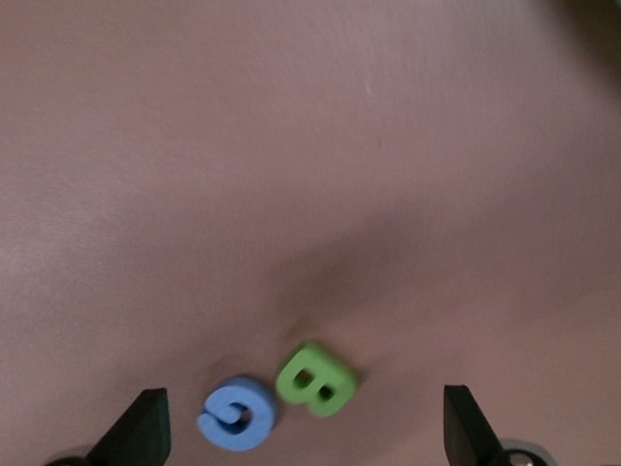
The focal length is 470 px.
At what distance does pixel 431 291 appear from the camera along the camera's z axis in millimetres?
199

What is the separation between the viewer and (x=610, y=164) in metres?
0.18

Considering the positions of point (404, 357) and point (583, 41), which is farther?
point (404, 357)

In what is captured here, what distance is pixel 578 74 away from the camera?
176 millimetres

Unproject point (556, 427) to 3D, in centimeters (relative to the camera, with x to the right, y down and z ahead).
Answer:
(11.5, 9.1, 21.2)

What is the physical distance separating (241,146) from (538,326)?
0.491 feet

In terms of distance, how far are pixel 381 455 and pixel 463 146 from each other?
0.480 ft

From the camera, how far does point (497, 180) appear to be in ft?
0.62

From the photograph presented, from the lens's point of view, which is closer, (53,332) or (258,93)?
(258,93)

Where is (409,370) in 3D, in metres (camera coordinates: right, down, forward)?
(0.045, 0.061, 0.208)

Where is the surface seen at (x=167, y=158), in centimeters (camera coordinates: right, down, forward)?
(-5.8, -3.0, 19.2)

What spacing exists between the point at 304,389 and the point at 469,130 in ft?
0.42

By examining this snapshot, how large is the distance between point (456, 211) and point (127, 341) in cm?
15.3

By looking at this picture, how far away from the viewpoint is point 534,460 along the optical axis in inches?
3.96

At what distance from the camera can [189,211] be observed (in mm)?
196

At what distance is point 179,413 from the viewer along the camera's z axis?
8.54 inches

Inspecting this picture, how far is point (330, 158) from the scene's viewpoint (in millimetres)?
189

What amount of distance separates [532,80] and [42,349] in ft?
0.78

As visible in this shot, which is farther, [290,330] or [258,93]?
[290,330]

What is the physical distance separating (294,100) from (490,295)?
11.6 cm

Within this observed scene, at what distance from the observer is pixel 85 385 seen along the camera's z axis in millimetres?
215
